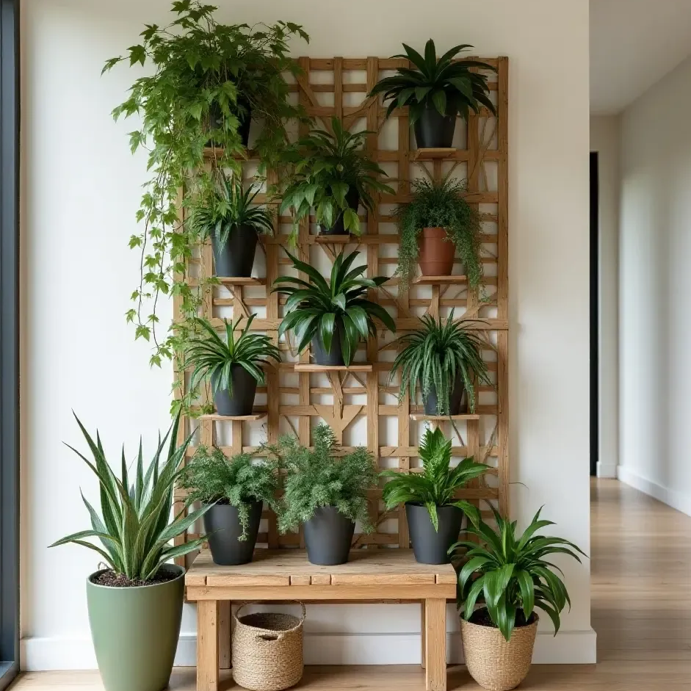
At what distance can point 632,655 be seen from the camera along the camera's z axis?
3092mm

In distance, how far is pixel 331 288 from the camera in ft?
9.65

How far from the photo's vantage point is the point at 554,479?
308 cm

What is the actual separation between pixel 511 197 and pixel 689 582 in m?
2.31

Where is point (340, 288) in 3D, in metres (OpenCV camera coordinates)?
(-0.02, -0.21, 2.92)

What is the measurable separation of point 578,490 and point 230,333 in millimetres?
1469

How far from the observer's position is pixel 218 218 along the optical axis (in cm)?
292

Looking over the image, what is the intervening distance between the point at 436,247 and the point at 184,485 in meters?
1.28

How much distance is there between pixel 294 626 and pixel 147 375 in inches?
43.3

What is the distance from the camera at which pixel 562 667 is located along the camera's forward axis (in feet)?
9.80

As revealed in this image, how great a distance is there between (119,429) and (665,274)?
4.49 m

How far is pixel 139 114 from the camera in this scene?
10.1ft

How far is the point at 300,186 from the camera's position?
2.87m

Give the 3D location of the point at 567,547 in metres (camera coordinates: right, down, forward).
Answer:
(0.87, 0.79, 3.10)

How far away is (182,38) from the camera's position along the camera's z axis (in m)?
2.87

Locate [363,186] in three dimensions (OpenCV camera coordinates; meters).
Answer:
(0.07, -0.60, 2.99)

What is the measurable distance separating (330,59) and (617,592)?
283 cm

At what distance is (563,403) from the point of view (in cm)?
309
